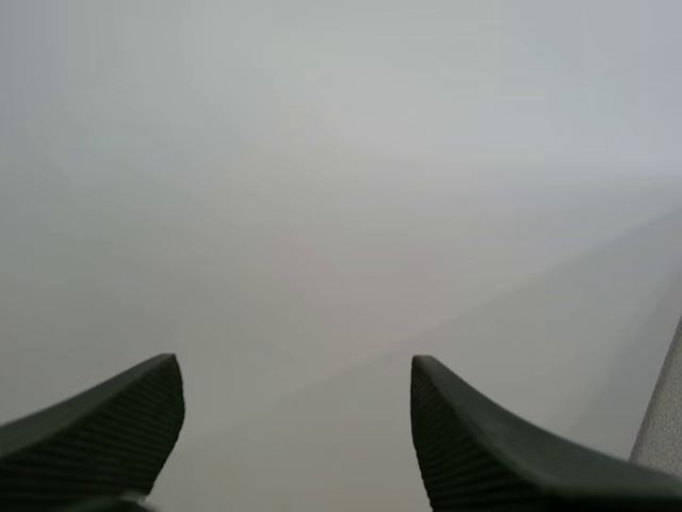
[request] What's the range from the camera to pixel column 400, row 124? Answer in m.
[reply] 0.31m.
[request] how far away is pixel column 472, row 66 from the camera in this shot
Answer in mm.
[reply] 307mm.
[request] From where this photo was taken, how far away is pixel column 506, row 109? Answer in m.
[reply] 0.32m.
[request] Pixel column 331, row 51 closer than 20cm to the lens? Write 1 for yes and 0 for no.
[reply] 0
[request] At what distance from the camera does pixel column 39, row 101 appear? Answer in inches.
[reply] 11in.
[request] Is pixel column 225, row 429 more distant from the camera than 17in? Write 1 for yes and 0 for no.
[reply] 0
